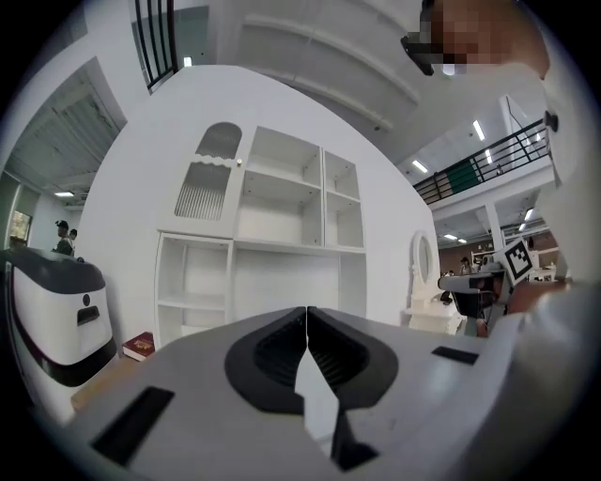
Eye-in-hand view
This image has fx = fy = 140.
Query: How much further from the lens than point (186,271) is point (407,248)?
1: 69 centimetres 2: 48 centimetres
Result: 1
Query: Depth reading at point (423,216)?
1: 168 centimetres 2: 17 centimetres 3: 36 centimetres 4: 78 centimetres
Result: 1
Query: What is the distance between the camera and point (367,125)?
1: 371 centimetres 2: 739 centimetres 3: 1474 centimetres 4: 186 centimetres
Result: 1
